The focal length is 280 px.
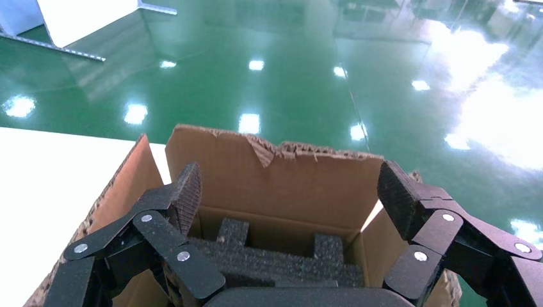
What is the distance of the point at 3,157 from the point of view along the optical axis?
0.480 meters

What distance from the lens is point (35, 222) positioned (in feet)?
1.358

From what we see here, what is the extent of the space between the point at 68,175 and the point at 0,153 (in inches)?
5.41

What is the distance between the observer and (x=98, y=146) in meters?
0.512

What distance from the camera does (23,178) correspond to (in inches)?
18.01

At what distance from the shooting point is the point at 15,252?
1.264ft

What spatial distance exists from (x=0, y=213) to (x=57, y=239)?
107 millimetres

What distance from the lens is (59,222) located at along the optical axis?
416 millimetres

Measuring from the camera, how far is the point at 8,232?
0.402 m

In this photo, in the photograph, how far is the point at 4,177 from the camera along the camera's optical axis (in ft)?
1.494

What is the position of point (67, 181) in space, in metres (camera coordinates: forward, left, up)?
(0.459, 0.341, -0.042)

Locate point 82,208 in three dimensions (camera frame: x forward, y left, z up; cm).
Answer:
(43.2, 29.8, -8.2)

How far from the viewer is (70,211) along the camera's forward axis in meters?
0.428

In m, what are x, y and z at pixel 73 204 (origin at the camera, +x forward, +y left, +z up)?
(0.436, 0.314, -0.075)
